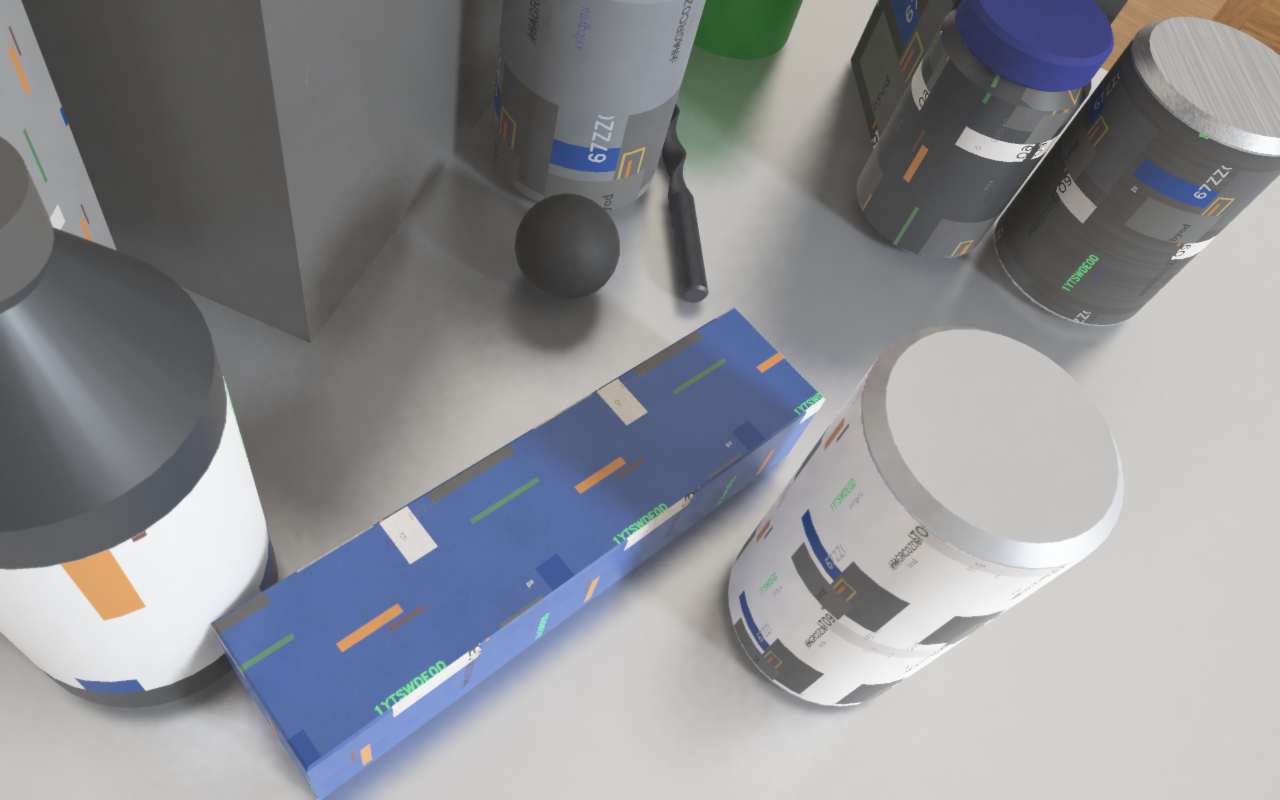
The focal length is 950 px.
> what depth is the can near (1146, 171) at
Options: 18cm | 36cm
36cm
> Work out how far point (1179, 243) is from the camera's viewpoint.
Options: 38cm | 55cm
38cm
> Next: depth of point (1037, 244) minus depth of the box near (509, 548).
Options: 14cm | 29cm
14cm
